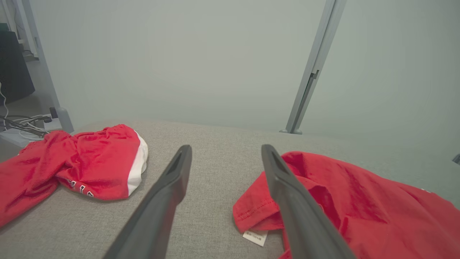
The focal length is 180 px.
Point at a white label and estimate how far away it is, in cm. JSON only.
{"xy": [256, 236], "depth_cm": 21.0}
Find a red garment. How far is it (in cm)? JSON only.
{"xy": [396, 222], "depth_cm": 20.5}
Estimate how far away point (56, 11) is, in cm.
52.9
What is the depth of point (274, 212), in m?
0.188
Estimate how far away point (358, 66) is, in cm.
66.5
